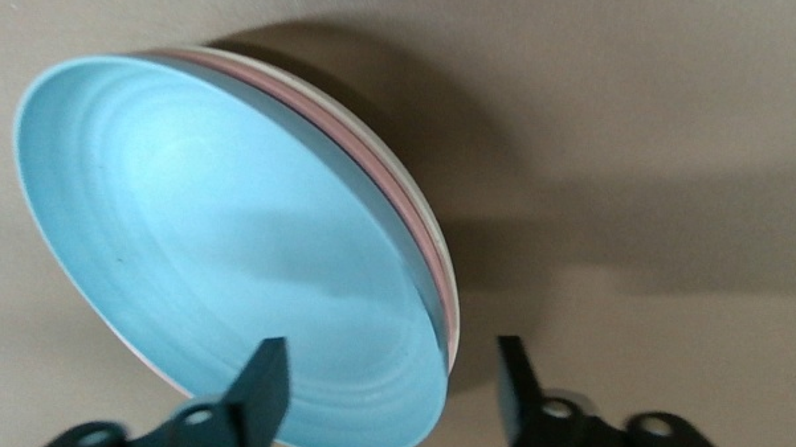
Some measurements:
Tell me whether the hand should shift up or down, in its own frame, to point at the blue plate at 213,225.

up

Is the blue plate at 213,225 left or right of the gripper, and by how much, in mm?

left by 79 mm

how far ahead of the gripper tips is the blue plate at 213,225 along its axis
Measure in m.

0.057 m

